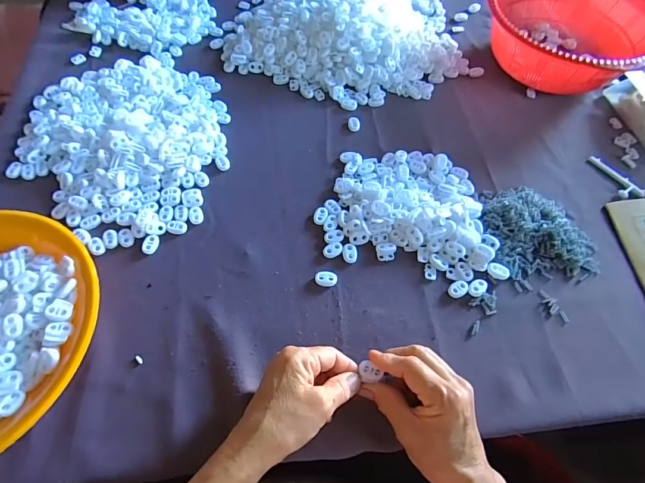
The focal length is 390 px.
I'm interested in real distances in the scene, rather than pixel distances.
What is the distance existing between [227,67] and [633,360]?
0.615 meters

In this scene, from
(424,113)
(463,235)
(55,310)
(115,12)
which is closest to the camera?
(55,310)

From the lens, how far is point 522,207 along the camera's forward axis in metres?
0.436

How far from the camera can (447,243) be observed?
0.423 m

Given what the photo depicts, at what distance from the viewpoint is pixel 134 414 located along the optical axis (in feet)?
1.108

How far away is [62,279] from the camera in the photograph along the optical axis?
36.9 cm

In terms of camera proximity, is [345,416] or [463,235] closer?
[345,416]

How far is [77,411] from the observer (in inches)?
13.30

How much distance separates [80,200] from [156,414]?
10.05 inches

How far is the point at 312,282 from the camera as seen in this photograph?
15.93 inches

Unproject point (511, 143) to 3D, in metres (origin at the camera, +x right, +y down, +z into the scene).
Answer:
(0.250, -0.129, 0.510)

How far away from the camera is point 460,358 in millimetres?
372

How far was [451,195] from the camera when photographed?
450 mm

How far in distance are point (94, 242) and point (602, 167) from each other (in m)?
0.627

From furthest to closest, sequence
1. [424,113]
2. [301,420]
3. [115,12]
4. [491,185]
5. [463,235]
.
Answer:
1. [115,12]
2. [424,113]
3. [491,185]
4. [463,235]
5. [301,420]

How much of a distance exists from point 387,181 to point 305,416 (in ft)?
0.942

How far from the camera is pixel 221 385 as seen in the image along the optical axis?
34.7 cm

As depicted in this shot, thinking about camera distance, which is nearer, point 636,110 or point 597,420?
point 597,420

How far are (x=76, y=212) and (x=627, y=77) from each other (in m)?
0.750

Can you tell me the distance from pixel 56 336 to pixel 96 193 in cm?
17.5

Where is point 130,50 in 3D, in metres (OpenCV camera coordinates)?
(-0.295, -0.293, 0.591)

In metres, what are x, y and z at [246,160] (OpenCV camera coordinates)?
(-0.097, -0.103, 0.488)
